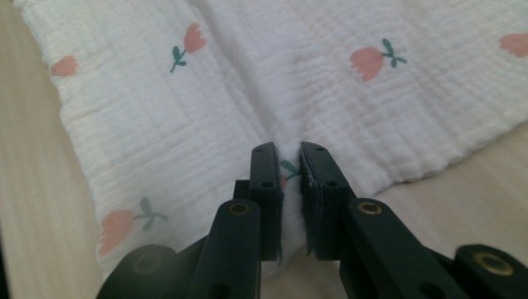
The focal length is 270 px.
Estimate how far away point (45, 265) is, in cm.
12.6
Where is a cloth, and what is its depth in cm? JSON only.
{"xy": [187, 112], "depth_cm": 14.1}
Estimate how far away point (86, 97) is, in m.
0.146
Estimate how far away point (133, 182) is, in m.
0.119
